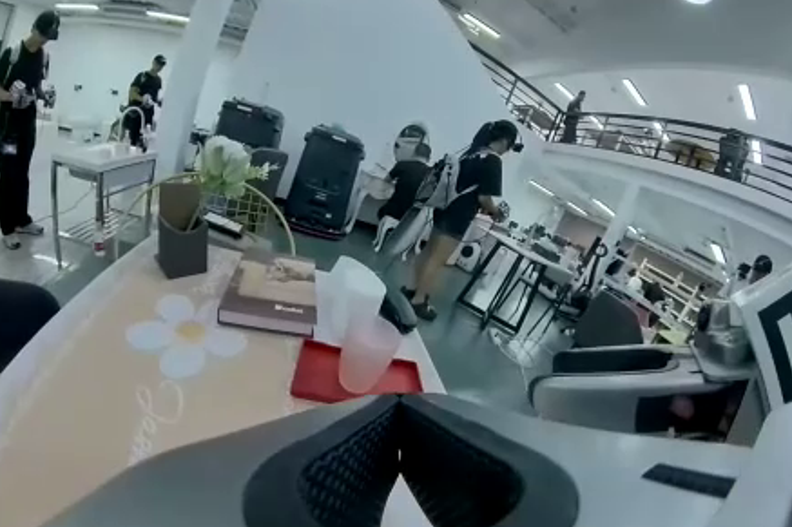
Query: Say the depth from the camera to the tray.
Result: About 36.0cm.
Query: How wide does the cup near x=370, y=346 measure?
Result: About 6.7cm.
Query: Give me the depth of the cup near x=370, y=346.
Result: About 35.4cm.
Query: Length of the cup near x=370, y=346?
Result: About 10.9cm.
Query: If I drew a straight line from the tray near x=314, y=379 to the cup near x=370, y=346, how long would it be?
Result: About 9.7cm.
